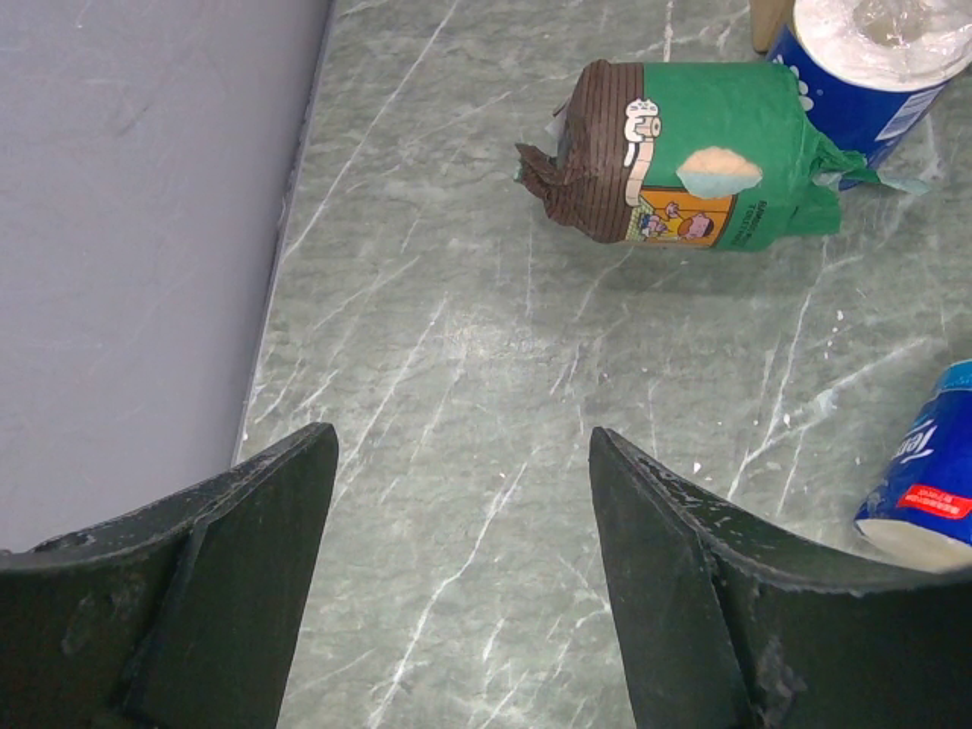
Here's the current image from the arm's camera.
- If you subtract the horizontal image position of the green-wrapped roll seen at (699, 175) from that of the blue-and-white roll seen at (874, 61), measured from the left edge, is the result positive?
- Yes
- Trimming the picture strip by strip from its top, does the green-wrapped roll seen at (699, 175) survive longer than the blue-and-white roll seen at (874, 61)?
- Yes
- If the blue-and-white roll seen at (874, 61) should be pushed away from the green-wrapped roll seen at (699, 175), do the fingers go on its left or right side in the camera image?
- Left
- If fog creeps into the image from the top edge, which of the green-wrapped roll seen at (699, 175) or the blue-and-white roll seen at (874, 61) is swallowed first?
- The blue-and-white roll
